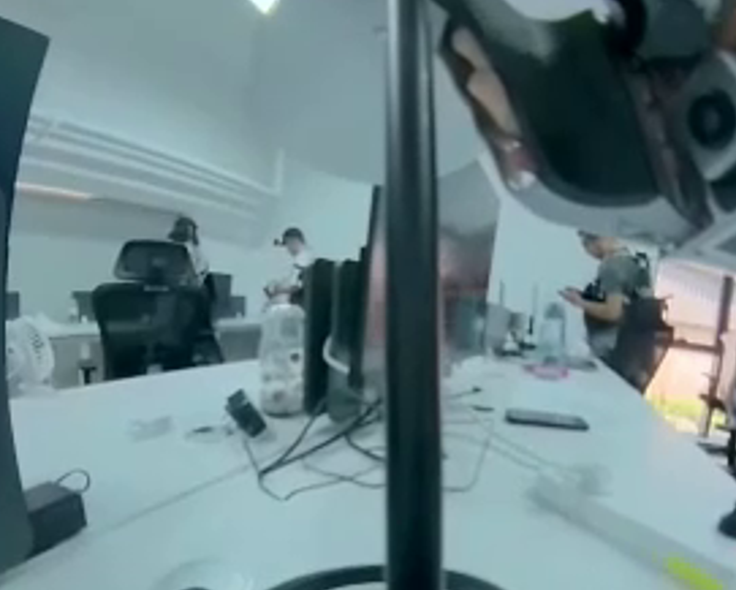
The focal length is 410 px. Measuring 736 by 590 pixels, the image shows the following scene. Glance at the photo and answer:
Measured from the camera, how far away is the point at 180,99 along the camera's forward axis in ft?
12.198

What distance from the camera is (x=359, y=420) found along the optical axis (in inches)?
23.81

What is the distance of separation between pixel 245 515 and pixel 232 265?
4628 mm

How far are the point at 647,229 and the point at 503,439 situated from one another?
0.529 meters

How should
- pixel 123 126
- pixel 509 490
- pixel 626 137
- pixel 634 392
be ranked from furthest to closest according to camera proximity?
pixel 123 126 → pixel 634 392 → pixel 509 490 → pixel 626 137

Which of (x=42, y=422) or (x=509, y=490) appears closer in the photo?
(x=509, y=490)

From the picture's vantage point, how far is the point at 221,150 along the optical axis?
13.636ft

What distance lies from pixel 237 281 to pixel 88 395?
4.057 m

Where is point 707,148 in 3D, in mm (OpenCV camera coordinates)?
(110, -57, 116)

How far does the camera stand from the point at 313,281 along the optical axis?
0.630 m

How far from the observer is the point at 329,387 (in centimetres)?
59.6

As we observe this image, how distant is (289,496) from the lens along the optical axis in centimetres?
36.0

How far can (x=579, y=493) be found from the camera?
324mm

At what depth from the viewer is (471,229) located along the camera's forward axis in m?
0.749

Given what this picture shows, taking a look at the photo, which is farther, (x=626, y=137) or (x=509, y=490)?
(x=509, y=490)

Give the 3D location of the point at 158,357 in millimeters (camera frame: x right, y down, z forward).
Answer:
(-1071, 274, 1987)

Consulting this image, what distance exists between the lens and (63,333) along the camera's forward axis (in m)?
2.645

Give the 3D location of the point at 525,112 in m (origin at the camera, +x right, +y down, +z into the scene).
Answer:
(0.052, -0.064, 0.137)

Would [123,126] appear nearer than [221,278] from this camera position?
Yes

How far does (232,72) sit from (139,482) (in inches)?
185.05

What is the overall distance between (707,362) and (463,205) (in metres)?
3.624

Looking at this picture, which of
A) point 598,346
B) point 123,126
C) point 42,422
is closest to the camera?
point 42,422

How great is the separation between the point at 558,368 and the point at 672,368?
8.672 ft
